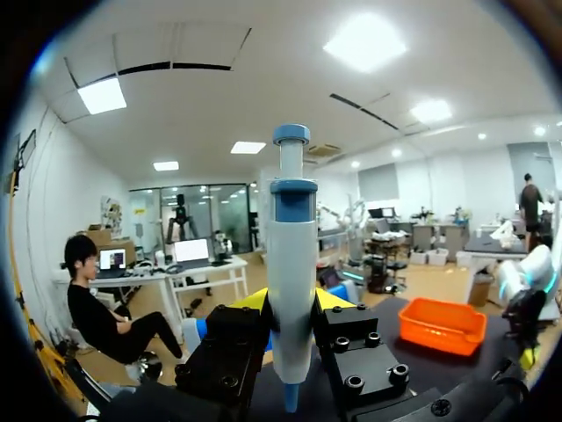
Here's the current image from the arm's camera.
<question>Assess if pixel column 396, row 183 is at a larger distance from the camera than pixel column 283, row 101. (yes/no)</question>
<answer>yes</answer>
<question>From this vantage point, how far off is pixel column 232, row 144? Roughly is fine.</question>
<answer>About 3.3 m.</answer>
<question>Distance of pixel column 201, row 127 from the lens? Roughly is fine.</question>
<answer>2.5 m.</answer>
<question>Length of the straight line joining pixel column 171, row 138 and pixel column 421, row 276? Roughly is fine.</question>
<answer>4.8 m or so.</answer>
